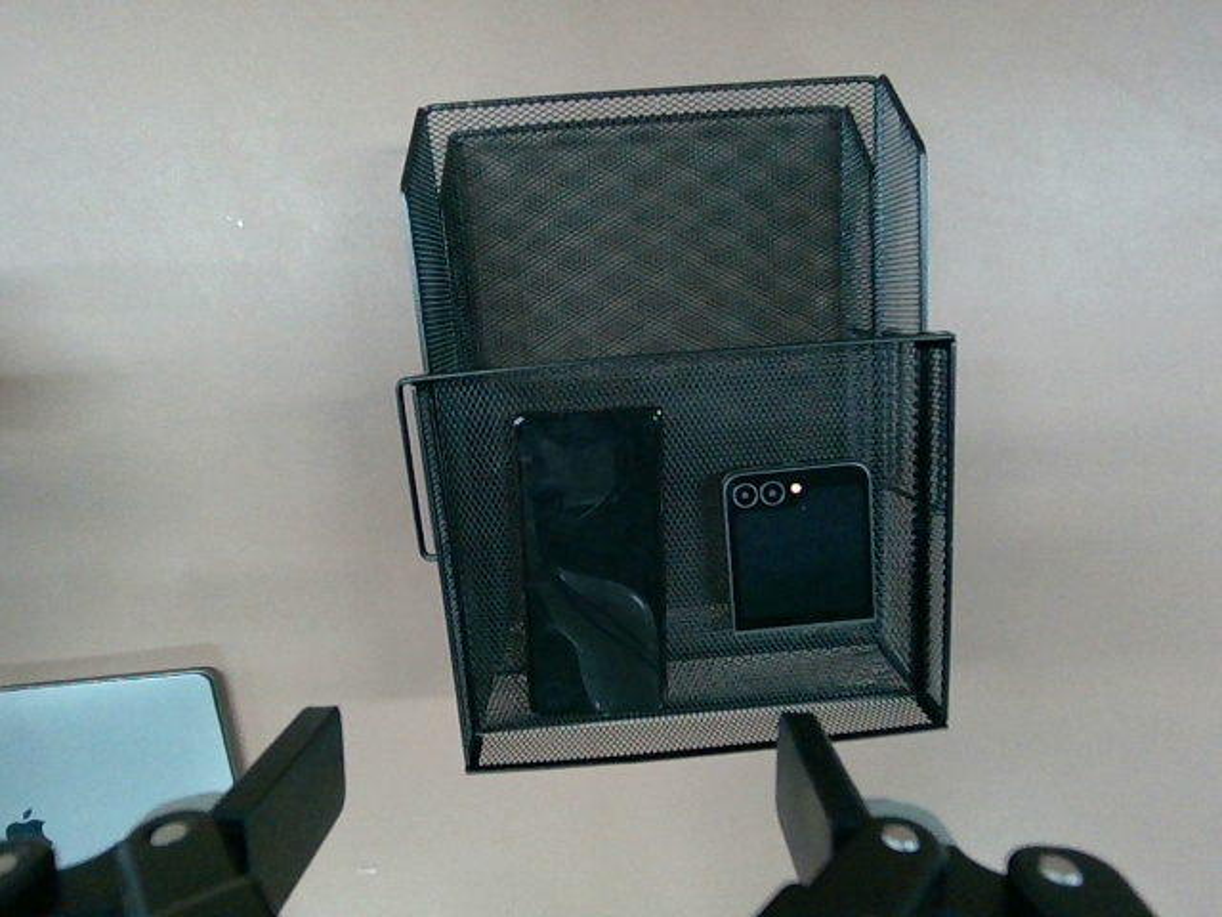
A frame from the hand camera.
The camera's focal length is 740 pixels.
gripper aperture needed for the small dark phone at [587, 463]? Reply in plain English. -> That'd be about 6.8 cm.
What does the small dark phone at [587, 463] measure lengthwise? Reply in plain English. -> Somewhere around 15.4 cm.
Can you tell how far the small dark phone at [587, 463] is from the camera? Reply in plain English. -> It's about 35.0 cm away.
